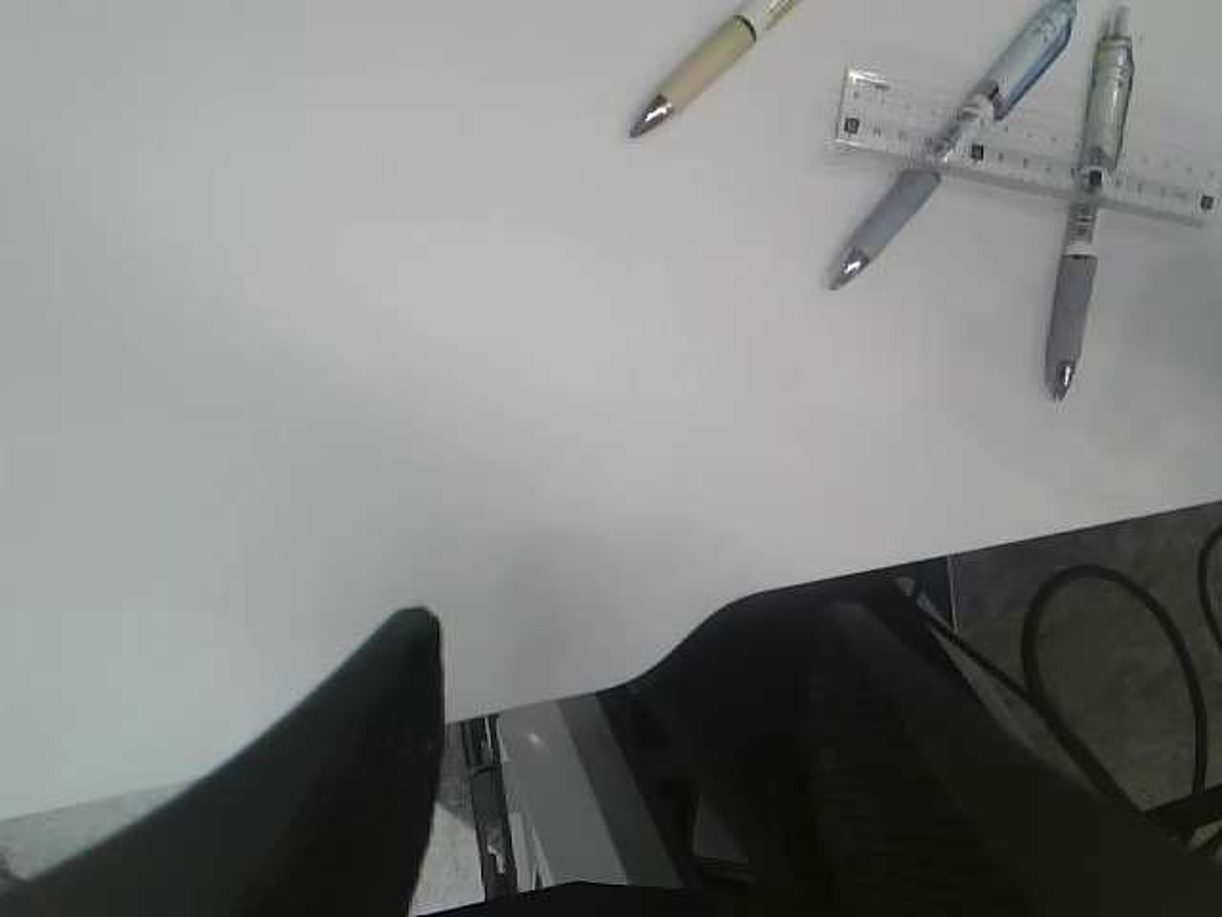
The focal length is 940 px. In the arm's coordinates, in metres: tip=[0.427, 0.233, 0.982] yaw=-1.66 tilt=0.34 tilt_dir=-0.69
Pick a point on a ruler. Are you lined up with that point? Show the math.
Ruler: at (1033, 149)
Spot straight below the gripper: (499, 462)
Gap right in the picture ≈ 0.203 m
Gap up in the picture ≈ 0.119 m
Picture right, in the arm's axes = (cos(yaw), sin(yaw)) = (cos(-1.66), sin(-1.66)) = (-0.089, -0.996)
Picture up, in the arm's axes = (-sin(yaw), cos(yaw)) = (0.996, -0.089)
Move = gap right × picture right + gap up × picture up = 0.203 × (-0.089, -0.996) + 0.119 × (0.996, -0.089) = (0.100, -0.213) m
Target = tip + move = (0.427, 0.233) + (0.100, -0.213) = (0.527, 0.020) m
Distance to move = √(0.100² + (-0.213)²) = 0.235 m
Lined up (within 0.02 m)? 0.235 ≥ 0.02, so no
